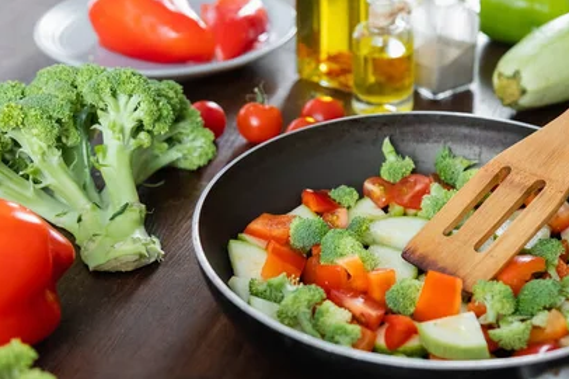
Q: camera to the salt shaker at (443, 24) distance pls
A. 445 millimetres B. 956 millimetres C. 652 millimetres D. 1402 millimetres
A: B
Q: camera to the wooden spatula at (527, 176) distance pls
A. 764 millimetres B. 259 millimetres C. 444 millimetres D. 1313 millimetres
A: A
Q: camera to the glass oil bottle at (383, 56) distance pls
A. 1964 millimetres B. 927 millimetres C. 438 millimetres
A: B
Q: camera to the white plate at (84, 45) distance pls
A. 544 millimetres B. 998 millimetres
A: B
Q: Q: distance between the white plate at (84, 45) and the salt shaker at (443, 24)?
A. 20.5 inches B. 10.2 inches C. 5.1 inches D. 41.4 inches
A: B
